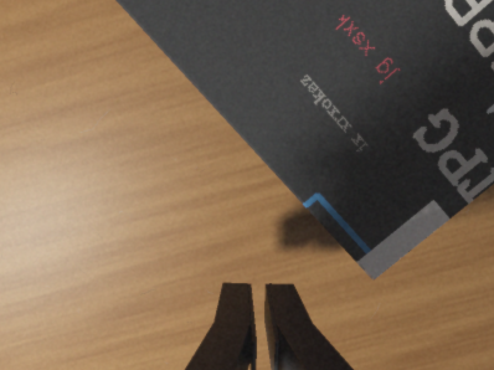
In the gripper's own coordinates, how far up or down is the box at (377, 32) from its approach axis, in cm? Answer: 9 centimeters up
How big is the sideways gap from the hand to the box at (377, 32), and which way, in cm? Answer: 3 centimeters to the right
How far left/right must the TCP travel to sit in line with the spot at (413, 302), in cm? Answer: 7 centimeters to the right
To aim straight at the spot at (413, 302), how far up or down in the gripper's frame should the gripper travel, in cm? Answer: 2 centimeters down
